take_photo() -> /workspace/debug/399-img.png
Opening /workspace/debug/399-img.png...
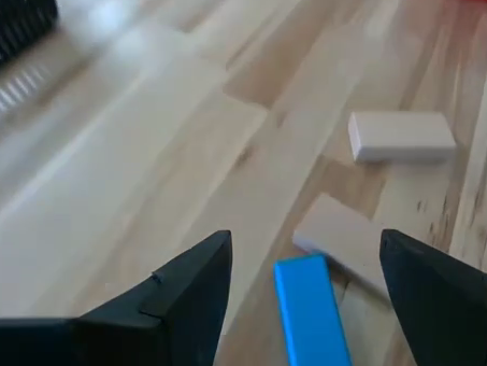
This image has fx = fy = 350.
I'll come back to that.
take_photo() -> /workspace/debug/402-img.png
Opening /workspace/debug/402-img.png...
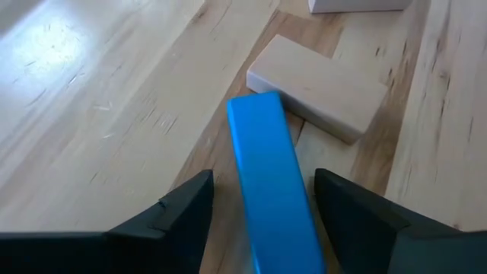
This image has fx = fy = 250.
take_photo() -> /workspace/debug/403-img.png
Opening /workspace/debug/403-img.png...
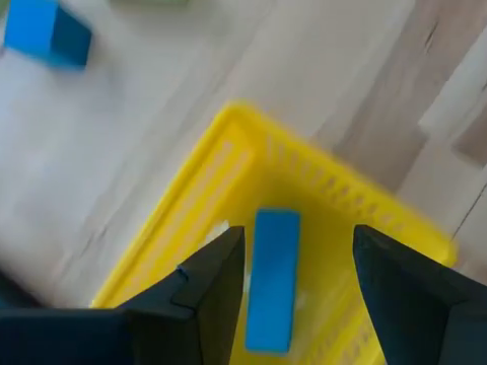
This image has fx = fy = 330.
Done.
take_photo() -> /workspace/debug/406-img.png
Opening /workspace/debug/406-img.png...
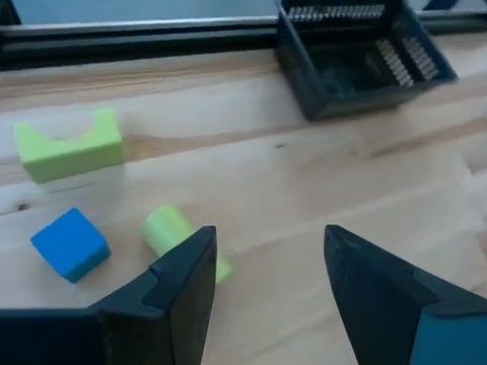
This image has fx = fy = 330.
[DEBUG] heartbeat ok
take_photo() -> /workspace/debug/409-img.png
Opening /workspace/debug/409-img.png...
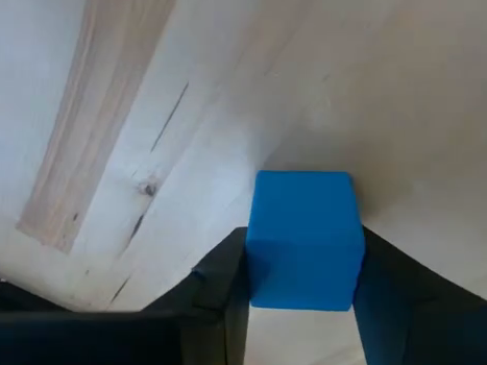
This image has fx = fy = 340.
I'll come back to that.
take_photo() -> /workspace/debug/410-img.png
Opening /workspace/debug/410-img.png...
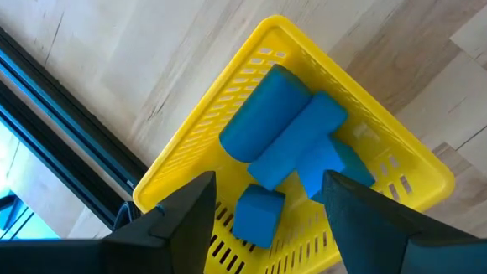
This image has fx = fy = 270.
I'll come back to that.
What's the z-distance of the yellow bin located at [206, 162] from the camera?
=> It's 22.5 centimeters away.
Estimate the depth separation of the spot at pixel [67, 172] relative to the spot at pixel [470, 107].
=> The spot at pixel [67, 172] is farther by 12.1 centimeters.
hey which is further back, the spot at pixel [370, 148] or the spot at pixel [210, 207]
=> The farther one is the spot at pixel [370, 148].
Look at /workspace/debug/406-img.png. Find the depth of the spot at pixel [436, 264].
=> Roughly 28.3 centimeters.
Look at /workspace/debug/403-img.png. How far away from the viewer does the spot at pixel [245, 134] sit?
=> Maybe 16.2 centimeters.
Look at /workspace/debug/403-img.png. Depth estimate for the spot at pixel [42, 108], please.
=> It's roughly 22.6 centimeters from the lens.
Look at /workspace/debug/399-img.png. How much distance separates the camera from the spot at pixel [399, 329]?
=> Somewhere near 16.0 centimeters.
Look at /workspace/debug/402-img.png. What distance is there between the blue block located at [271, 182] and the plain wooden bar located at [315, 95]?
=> approx 4.7 centimeters
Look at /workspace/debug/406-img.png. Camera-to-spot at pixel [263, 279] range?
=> The depth is 23.8 centimeters.
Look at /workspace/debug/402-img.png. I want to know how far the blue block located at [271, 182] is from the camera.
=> 9.7 centimeters.
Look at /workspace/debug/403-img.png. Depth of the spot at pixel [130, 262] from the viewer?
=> 14.9 centimeters from the camera.
